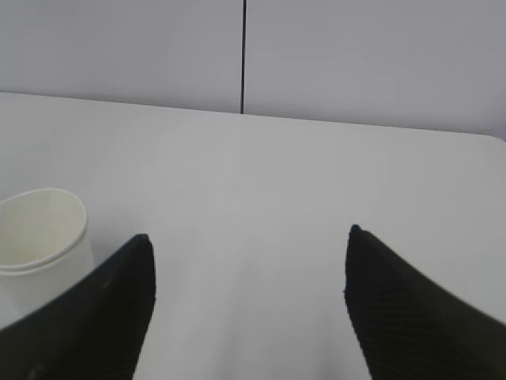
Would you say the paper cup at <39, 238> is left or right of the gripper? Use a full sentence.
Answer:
To center on the paper cup at <39, 238>, the arm must translate left.
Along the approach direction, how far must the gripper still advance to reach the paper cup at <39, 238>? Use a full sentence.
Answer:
Depth-wise, along the approach, the paper cup at <39, 238> lies in front of the fingers by 15 cm.
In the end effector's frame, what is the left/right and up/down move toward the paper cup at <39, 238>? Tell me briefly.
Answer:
You'd move 16 cm left and 9 cm down.
